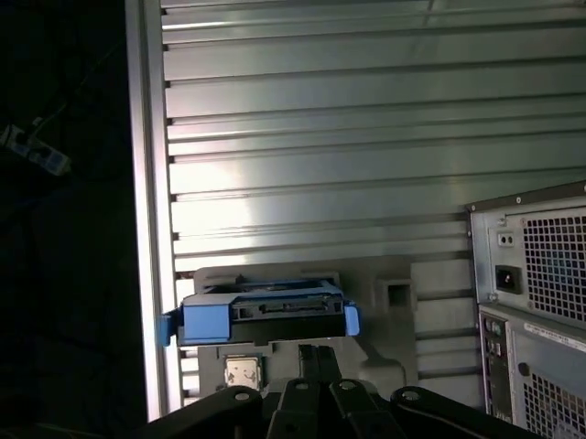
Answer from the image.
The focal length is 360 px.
how far away is the disk at (265, 310) from the camera in this shot
Use meters. -> 0.215
The spot at (193, 342) closer than the ribbed aluminium table at (320, 137)? -> Yes
What's the length of the vector from the ribbed aluminium table at (320, 137) to the disk at (265, 310), in meters? -> 0.221
